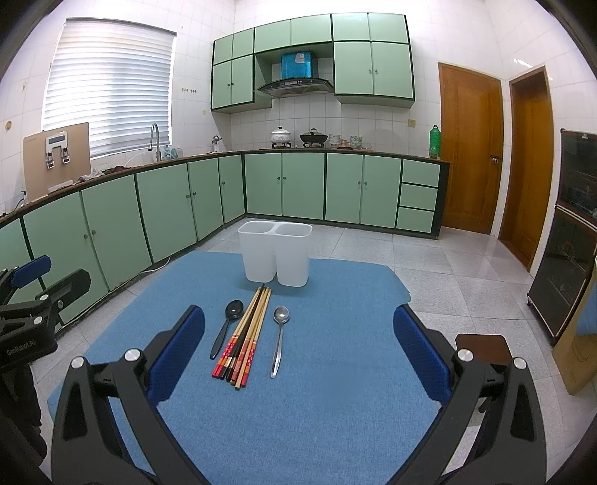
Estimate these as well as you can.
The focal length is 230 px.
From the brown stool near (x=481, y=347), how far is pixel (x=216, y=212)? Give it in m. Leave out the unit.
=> 2.202
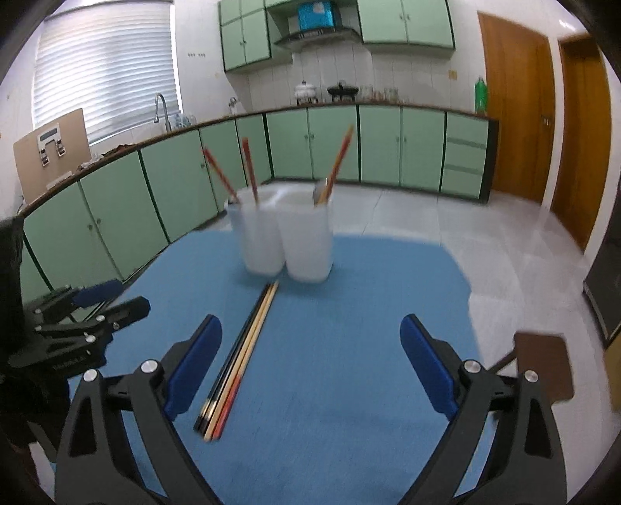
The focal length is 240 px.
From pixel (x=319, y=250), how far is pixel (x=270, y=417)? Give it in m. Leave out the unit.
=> 0.216
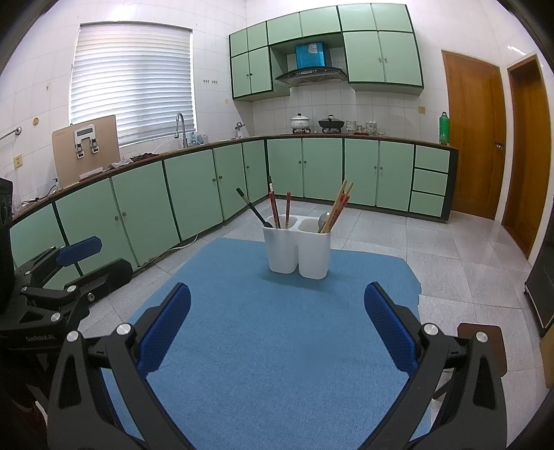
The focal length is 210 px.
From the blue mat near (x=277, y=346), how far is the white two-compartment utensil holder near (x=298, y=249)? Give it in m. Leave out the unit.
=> 0.218
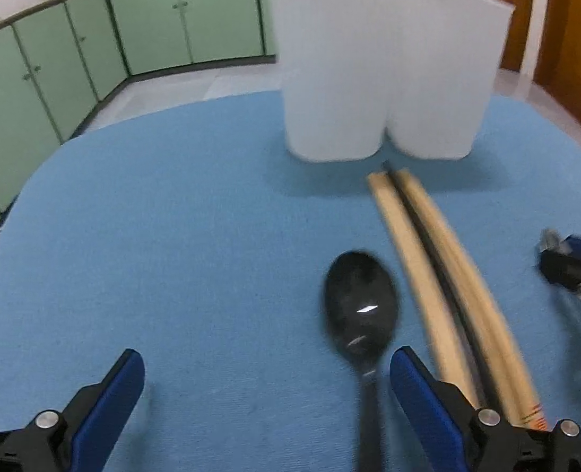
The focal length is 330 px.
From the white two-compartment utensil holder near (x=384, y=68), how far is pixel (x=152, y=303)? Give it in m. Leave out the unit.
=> 0.174
